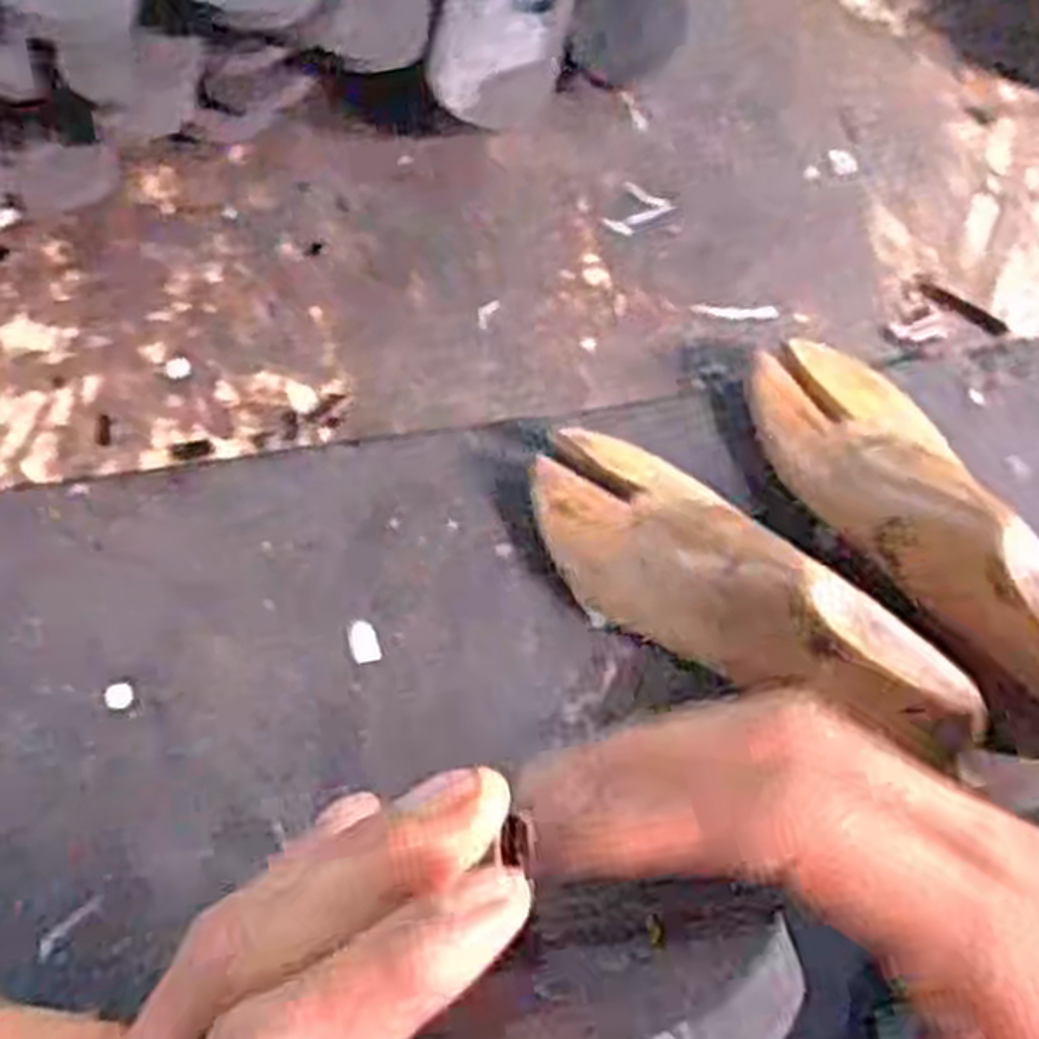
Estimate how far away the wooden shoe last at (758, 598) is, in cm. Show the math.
Edge pixels: (529, 483), (981, 741)
Physical span ~ 23.5 cm
Apparent span = sqrt((981 - 529)**2 + (741 - 483)**2) = 520 px
Focal length ~ 1230 px
Depth = focal length * physical span / apparent span = 1230 * 23.5 / 520 = 55.6 cm
